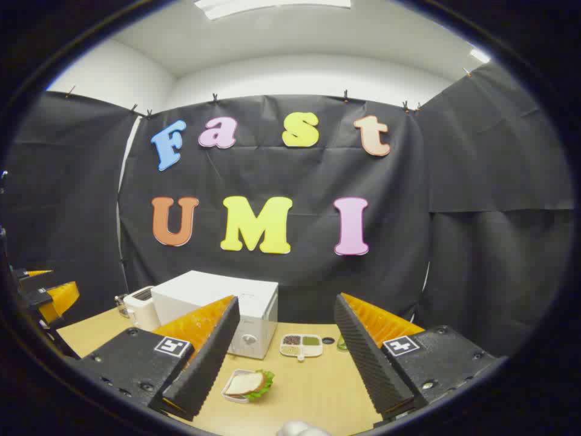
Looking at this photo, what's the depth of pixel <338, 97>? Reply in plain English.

Close to 0.959 meters.

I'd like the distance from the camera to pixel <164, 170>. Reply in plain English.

0.953 meters, roughly.

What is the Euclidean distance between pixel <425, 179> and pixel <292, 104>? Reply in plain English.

Estimated: 0.907 meters.

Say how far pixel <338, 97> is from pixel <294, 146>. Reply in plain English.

roughly 0.507 meters

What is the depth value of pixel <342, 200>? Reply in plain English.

0.916 meters from the camera.

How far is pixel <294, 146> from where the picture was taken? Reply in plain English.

About 0.957 meters from the camera.

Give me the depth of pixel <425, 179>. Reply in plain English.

It's 0.875 meters away.

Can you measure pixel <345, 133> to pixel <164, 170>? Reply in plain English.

Roughly 1.078 meters in a straight line.

